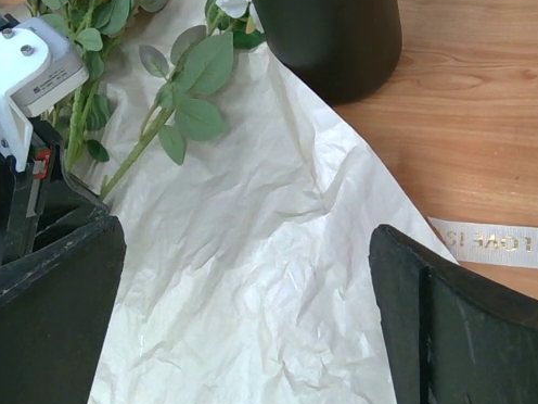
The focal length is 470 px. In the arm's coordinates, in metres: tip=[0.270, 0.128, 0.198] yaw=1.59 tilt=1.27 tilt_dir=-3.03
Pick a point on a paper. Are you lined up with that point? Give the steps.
Paper: pixel (243, 353)
Spot straight below the gripper: (328, 292)
Gap right in the picture ≈ -0.060 m
Gap up in the picture ≈ -0.036 m
Picture right, in the arm's axes = (cos(yaw), sin(yaw)) = (cos(1.59), sin(1.59)) = (-0.019, 1.000)
Picture up, in the arm's axes = (-sin(yaw), cos(yaw)) = (-1.000, -0.019)
Move = gap right · picture right + gap up · picture up = -0.060 · (-0.019, 1.000) + (-0.036) · (-1.000, -0.019) = (0.037, -0.059) m
New position = tip + move = (0.270, 0.128) + (0.037, -0.059) = (0.307, 0.069) m
Distance to move = √(0.037² + (-0.059)²) = 0.070 m
Lined up (within 0.02 m)? 0.070 ≥ 0.02, so no
